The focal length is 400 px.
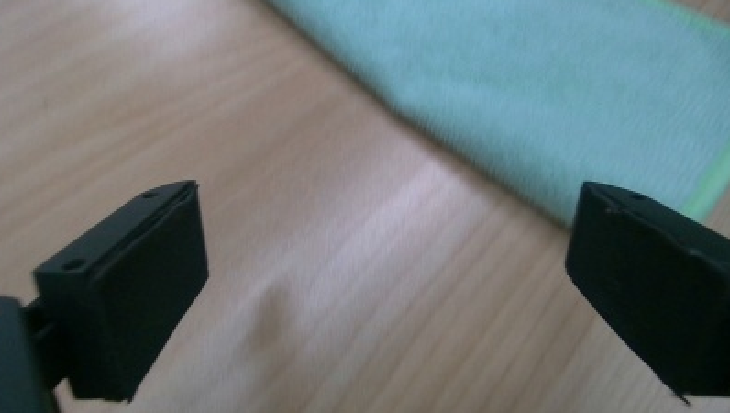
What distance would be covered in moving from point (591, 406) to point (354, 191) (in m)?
0.100

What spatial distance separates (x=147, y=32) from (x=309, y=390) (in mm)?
171

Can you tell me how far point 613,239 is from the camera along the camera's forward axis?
3.06 inches

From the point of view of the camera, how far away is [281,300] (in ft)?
0.428

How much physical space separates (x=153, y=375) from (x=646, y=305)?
13.0 cm

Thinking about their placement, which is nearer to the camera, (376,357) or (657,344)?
(657,344)

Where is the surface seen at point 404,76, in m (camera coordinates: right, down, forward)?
(0.016, -0.055, 0.167)

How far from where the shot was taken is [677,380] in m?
0.066

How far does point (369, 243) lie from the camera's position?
0.454ft

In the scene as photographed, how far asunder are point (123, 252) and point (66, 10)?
192 mm

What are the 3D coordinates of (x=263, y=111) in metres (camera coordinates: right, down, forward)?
(-0.042, -0.039, 0.162)

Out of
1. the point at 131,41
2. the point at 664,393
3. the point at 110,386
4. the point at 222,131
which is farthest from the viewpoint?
the point at 131,41

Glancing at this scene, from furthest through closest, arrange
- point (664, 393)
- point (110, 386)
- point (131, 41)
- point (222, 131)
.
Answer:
point (131, 41)
point (222, 131)
point (664, 393)
point (110, 386)

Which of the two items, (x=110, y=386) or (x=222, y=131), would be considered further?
(x=222, y=131)

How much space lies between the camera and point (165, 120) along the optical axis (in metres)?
0.160

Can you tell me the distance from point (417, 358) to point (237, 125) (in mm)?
110

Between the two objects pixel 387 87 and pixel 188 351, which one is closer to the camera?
pixel 188 351

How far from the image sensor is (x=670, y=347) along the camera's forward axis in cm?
6.7

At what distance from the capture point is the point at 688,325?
6.4cm

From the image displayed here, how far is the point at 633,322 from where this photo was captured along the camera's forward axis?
2.96 inches

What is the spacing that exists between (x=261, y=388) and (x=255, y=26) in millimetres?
152

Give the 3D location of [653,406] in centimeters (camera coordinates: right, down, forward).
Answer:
(8.5, 5.9, 11.7)

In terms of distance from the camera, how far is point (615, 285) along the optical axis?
7.9 centimetres
